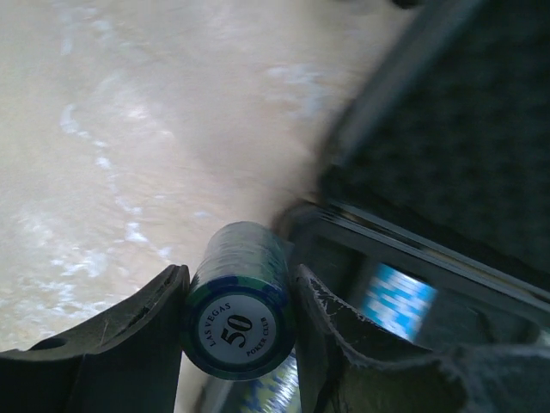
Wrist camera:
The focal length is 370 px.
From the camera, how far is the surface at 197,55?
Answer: Estimated at 25.3 cm.
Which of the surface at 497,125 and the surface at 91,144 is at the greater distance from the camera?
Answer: The surface at 91,144, it's more distant.
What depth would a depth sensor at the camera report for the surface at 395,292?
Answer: Close to 24.0 cm.
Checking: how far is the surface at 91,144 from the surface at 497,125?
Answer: About 25.1 cm apart.
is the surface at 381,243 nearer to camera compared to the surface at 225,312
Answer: No
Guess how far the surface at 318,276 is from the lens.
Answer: Approximately 26.6 cm.
